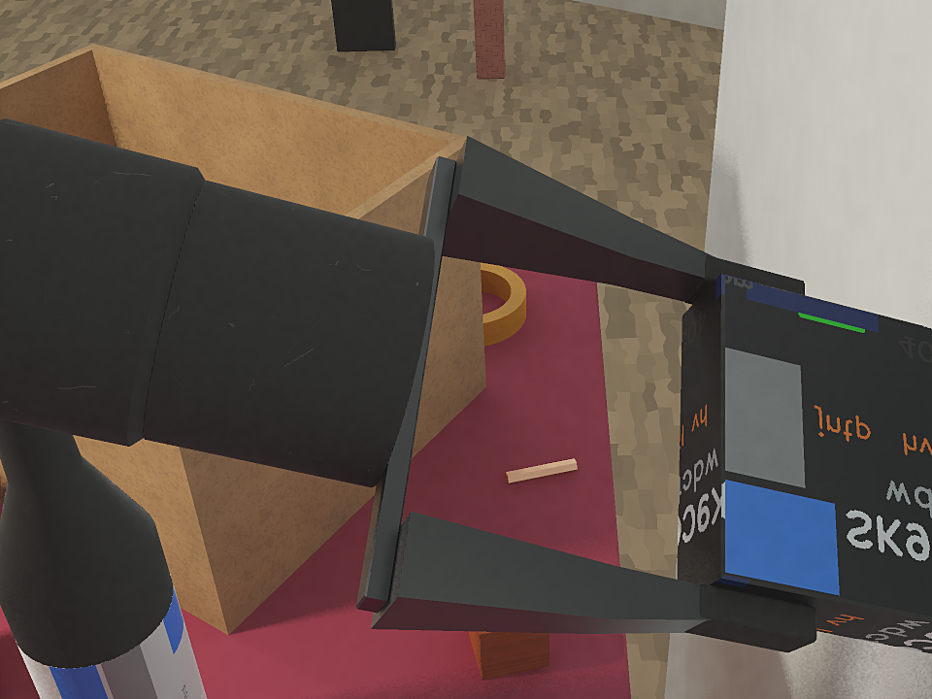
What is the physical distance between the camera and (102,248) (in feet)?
0.806

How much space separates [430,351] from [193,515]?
0.763 ft

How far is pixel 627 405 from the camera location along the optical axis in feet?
6.831

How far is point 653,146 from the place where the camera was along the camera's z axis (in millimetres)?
2950

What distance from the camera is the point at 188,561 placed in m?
0.691

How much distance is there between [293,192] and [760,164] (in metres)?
0.366

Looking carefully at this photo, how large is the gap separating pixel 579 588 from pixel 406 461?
5.2 cm

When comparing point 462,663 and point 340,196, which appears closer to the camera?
point 462,663

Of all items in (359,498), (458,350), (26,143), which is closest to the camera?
(26,143)

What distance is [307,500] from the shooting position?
74.3 cm

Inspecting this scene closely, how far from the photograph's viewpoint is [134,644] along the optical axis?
51.9 centimetres

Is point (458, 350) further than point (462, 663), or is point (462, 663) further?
point (458, 350)

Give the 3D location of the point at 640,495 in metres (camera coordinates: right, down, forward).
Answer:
(0.294, 0.247, 1.886)

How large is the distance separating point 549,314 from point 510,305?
0.152 feet

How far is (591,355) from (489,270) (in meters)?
0.135

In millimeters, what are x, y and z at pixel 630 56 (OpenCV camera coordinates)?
(509, -906, 3456)

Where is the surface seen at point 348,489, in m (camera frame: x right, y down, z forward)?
(-0.083, 0.098, 0.782)

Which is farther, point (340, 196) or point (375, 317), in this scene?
point (340, 196)

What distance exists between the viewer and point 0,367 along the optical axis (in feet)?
0.813

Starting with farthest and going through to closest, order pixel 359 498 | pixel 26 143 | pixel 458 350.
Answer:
pixel 458 350 → pixel 359 498 → pixel 26 143

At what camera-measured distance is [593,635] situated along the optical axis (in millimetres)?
701

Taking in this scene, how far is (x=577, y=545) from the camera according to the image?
764mm

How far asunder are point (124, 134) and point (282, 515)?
0.446 metres
